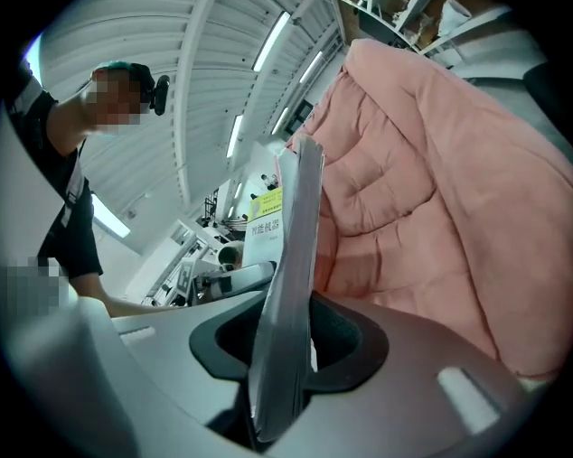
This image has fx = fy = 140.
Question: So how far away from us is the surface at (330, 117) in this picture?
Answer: 37.9 centimetres

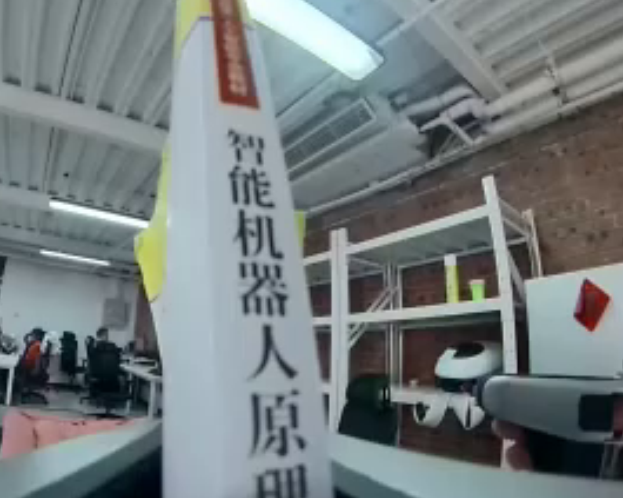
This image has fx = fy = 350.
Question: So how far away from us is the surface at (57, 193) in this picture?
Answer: 364.8 centimetres

